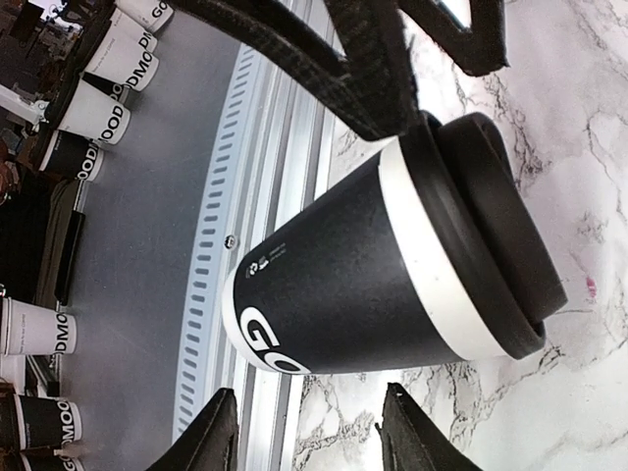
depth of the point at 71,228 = 19.3 inches.
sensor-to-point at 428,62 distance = 7.2 inches.
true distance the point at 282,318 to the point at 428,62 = 6.9 inches.
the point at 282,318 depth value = 4.5 inches.
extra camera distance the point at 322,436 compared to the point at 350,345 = 2.5 inches.
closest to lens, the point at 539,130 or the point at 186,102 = The point at 539,130.
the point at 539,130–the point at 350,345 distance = 5.5 inches.
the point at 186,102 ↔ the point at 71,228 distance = 13.3 inches.
